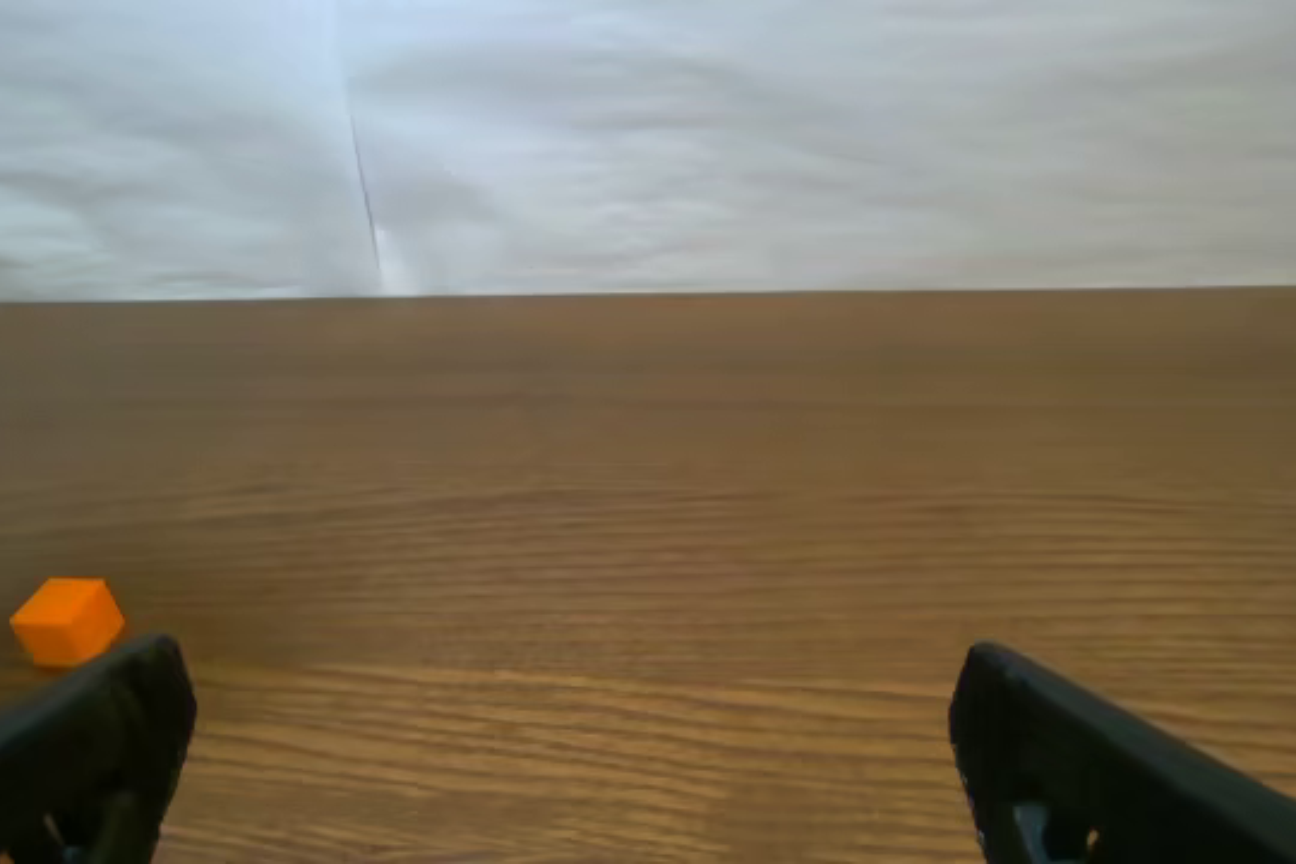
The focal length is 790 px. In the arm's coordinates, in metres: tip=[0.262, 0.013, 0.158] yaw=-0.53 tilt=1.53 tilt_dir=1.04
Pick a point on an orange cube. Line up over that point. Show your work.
Orange cube: pixel (68, 618)
Where the gripper would land: below the picture
Offset right in the picture ≈ -0.218 m
Offset up in the picture ≈ 0.166 m
Picture right, in the arm's axes = (cos(yaw), sin(yaw)) = (cos(-0.53), sin(-0.53)) = (0.863, -0.506)
Picture up, in the arm's axes = (-sin(yaw), cos(yaw)) = (0.506, 0.863)
Move = offset right * picture right + offset up * picture up = -0.218 * (0.863, -0.506) + 0.166 * (0.506, 0.863) = (-0.104, 0.254) m
Goal = tip + move = (0.262, 0.013) + (-0.104, 0.254) = (0.158, 0.267) m
Distance to move = sqrt((-0.104)^2 + 0.254^2) = 0.274 m
Already lined up (within 0.02 m)? 0.274 >= 0.02, so no
